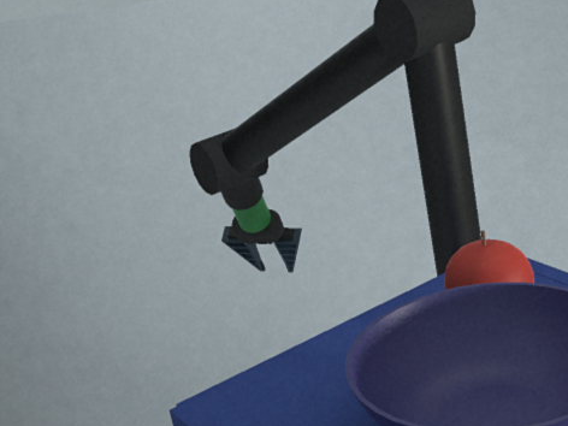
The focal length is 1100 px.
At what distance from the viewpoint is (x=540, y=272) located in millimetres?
797

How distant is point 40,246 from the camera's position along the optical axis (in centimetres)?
260.3

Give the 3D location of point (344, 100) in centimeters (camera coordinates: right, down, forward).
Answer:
(6.3, -11.6, 113.6)

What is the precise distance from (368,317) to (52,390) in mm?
1286

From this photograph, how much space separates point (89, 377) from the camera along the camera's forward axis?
197.4 cm

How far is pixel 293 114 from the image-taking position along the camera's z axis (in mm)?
1176

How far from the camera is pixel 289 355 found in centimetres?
75.2

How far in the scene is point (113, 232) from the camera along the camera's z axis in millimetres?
2599

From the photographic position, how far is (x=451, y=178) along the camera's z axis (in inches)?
42.27

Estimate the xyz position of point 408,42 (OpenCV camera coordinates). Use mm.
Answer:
(115, -158, 1016)

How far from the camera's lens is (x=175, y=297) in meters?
2.21
